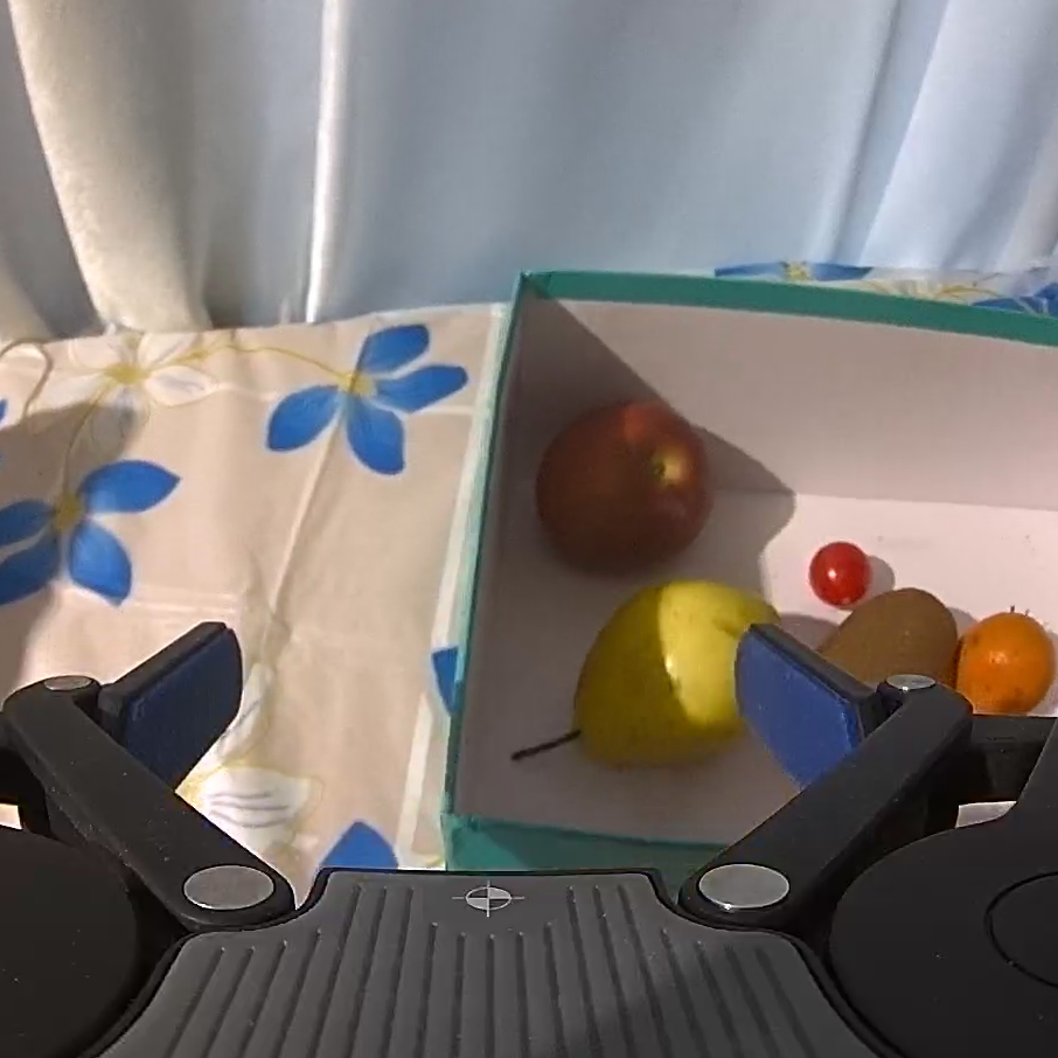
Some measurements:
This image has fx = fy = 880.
Can the hand, opened 0.2 m, get around the apple seen at column 621, row 487? True or false?
True.
Estimate depth: the small red fruit seen at column 842, row 571. A rough figure will do.
0.32 m.
